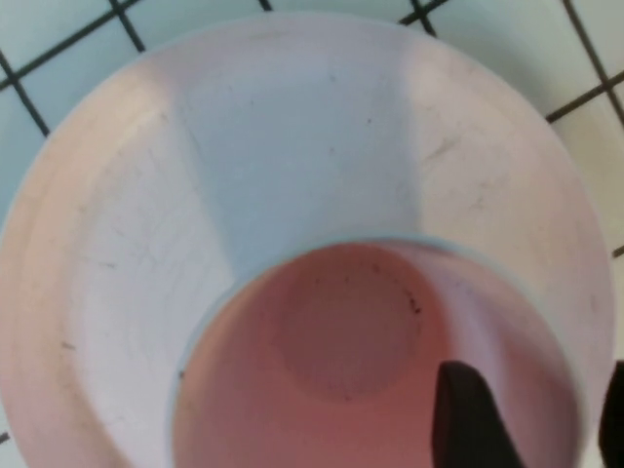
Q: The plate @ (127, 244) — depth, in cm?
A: 21.3 cm
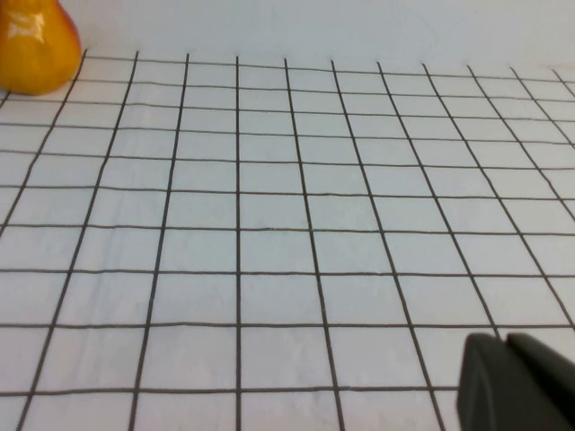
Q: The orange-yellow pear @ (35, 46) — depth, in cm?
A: 43.9 cm
